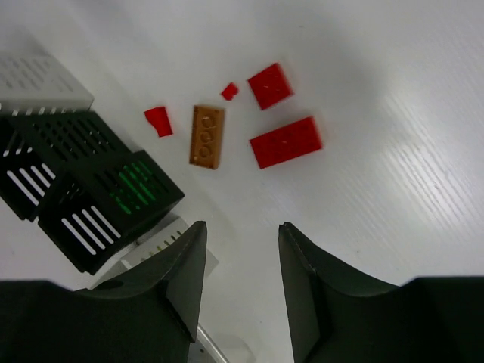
**Question:** Along the camera's left-right direction, which way would the long red brick seen at (285, 141) have to move to get closer to the orange-brown brick seen at (207, 137): right or left?
A) left B) right
**Answer:** A)

**Question:** If someone at the camera is told to take the leftmost of the two, which do they pick, the orange-brown brick seen at (207, 137) or the long red brick seen at (285, 141)?
A) the orange-brown brick B) the long red brick
**Answer:** A)

